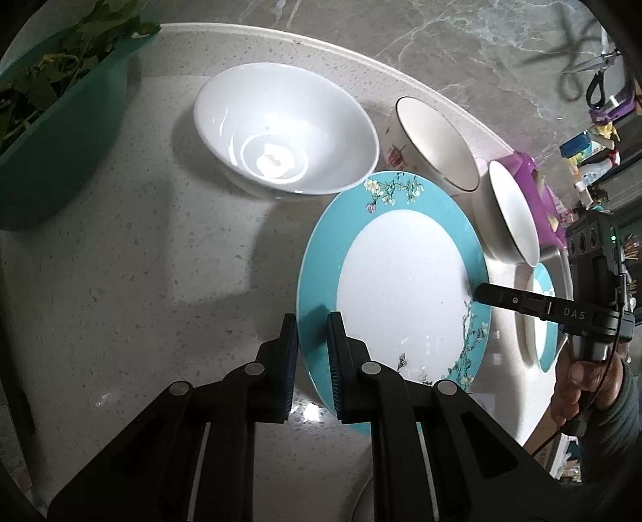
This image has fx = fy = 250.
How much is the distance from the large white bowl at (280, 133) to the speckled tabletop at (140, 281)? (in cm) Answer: 20.0 cm
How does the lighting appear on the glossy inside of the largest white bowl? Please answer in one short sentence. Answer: A bright reflection of light is visible inside the bowl.
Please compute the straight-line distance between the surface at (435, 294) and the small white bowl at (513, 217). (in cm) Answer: 29.7 cm
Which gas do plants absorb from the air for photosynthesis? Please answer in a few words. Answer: Carbon dioxide
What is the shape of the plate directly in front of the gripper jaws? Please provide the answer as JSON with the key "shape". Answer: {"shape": "round"}
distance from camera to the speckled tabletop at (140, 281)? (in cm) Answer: 15.9 cm
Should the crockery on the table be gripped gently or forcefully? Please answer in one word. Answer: Gently
